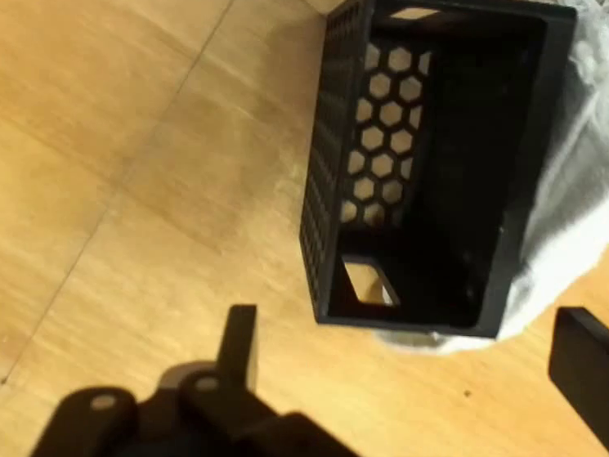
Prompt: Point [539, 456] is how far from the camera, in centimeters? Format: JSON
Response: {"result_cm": 43.5}

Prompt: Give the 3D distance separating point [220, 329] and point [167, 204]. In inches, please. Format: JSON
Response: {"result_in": 3.5}

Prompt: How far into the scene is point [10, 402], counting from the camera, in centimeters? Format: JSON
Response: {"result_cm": 39.6}

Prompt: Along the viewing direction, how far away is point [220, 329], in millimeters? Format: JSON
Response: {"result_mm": 391}

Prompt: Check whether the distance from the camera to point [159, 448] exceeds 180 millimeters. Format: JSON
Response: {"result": false}

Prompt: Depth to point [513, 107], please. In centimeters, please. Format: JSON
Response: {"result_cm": 25.0}

